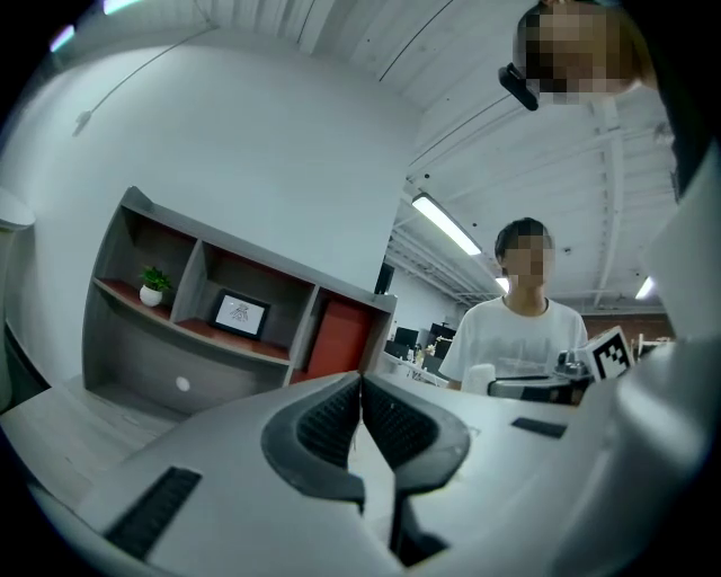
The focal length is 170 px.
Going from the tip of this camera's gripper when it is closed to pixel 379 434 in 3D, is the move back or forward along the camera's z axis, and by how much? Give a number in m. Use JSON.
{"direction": "back", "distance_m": 0.026}

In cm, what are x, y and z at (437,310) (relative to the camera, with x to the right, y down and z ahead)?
(218.0, 64.1, 455.7)

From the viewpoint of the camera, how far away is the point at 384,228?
0.726m

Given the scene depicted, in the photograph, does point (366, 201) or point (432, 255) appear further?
point (432, 255)

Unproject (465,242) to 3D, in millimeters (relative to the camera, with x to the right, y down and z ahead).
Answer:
(1297, -559, 1870)

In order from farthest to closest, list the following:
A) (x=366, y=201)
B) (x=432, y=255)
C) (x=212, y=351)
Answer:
(x=432, y=255) → (x=366, y=201) → (x=212, y=351)

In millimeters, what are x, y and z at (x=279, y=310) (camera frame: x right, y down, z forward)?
(-257, 72, 507)

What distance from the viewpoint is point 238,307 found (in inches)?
17.26

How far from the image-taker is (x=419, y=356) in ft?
8.908

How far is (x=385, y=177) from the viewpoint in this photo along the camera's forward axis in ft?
2.432

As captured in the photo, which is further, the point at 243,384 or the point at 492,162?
the point at 492,162

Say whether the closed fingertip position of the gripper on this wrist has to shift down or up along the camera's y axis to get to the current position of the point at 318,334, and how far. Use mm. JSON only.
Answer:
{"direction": "down", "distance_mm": 97}

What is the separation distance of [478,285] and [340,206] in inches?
175.63

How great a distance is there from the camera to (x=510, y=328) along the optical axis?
1.420 ft

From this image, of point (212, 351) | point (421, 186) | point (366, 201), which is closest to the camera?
point (212, 351)

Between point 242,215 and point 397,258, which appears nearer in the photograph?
point 242,215

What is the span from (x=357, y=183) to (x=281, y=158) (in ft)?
1.072

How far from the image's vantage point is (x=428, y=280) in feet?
13.345

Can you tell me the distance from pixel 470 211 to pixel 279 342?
2512 millimetres

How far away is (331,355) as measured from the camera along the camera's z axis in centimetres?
54.2

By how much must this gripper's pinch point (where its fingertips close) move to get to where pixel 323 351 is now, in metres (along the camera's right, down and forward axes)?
(-0.130, 0.154, 0.422)

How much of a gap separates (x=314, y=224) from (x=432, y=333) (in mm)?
4277

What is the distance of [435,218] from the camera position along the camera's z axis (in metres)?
1.667

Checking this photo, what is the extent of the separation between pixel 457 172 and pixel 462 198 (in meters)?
0.402

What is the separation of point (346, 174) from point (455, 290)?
15.368 ft

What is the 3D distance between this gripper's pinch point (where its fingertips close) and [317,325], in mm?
480

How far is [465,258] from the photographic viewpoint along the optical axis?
296.2cm
